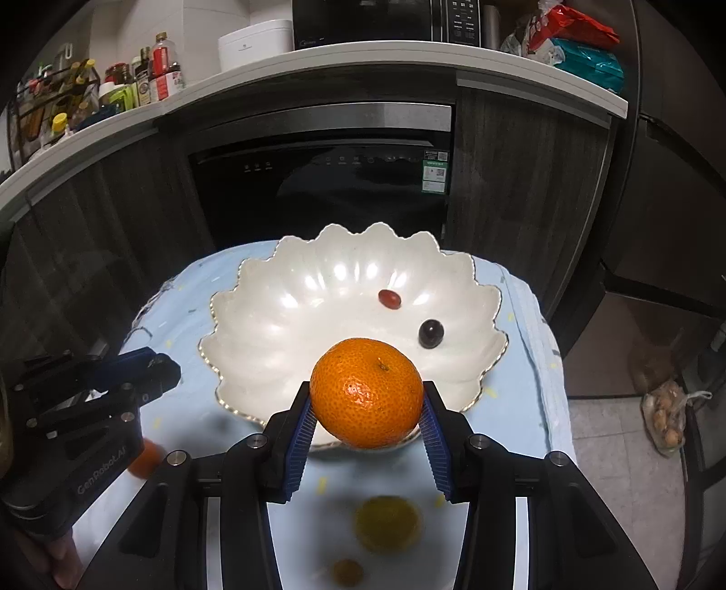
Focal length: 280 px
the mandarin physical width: 4.3 cm
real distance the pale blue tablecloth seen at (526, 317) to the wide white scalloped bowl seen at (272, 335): 30.0 cm
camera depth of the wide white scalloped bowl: 30.0 cm
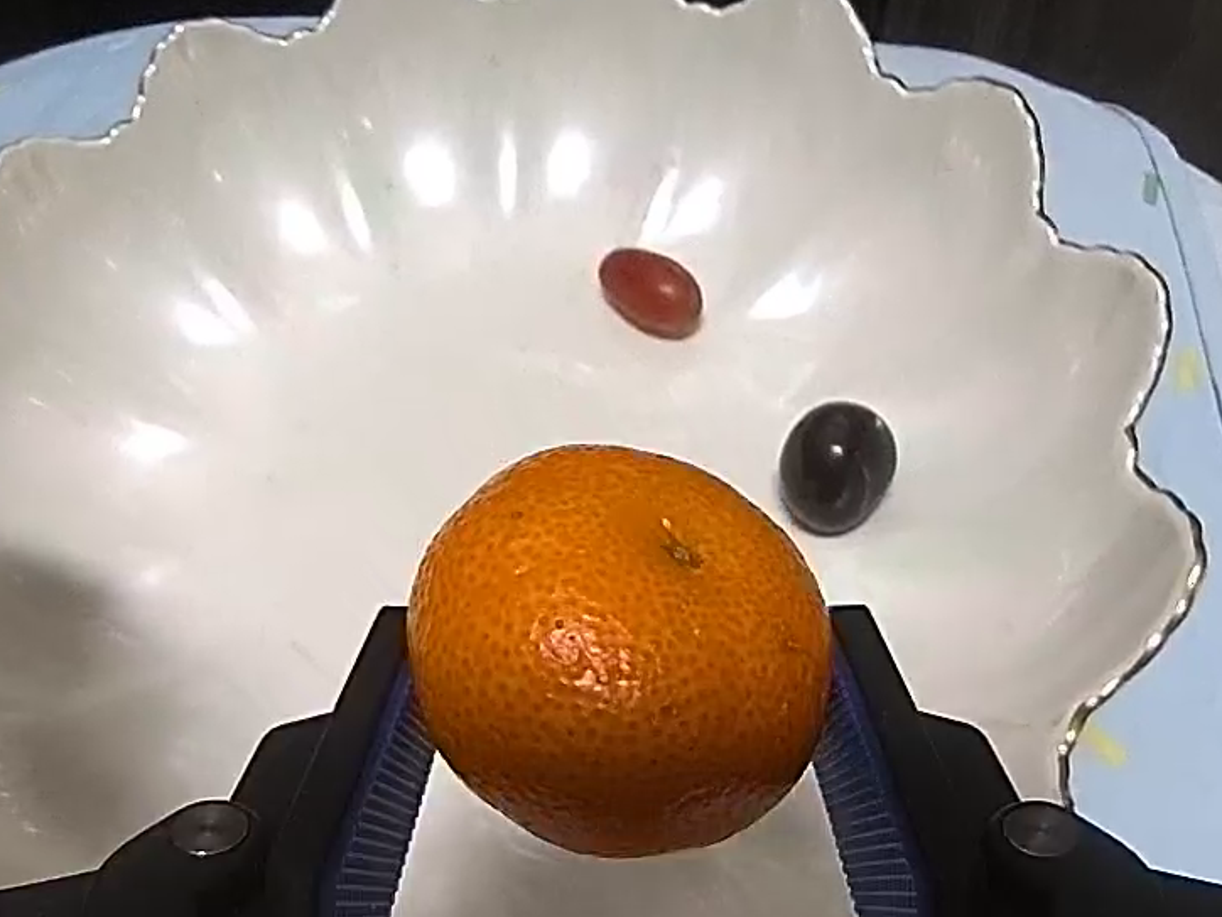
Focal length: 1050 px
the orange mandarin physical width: 4.3 cm
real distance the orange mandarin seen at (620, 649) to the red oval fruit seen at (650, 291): 17.6 cm
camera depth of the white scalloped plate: 26.3 cm
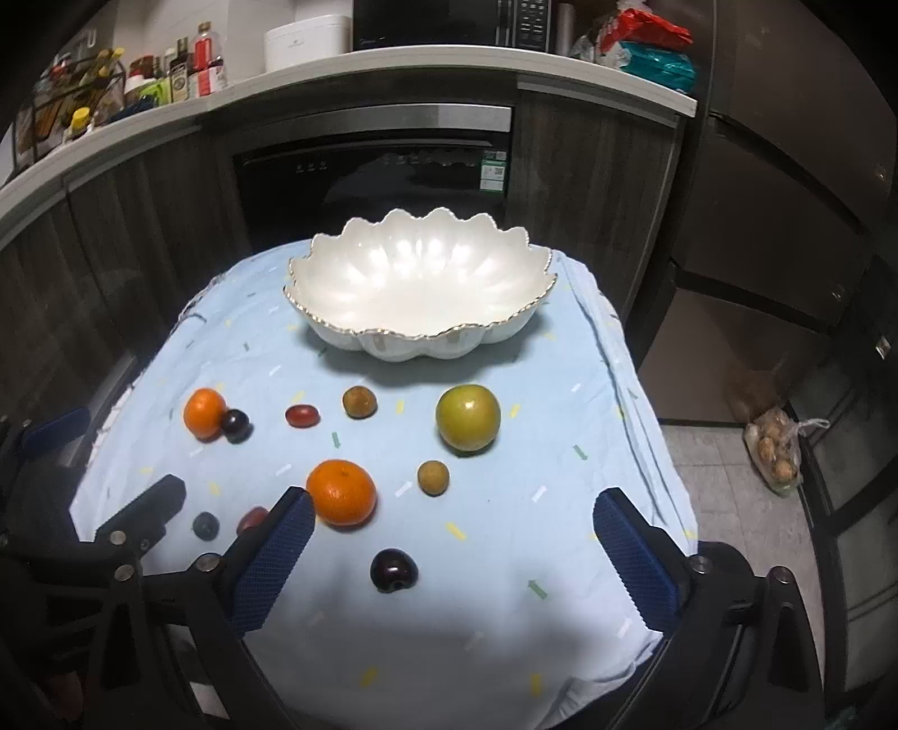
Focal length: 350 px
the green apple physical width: 4.5 cm
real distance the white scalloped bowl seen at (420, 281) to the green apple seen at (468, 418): 24.4 cm
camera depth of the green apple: 23.4 cm
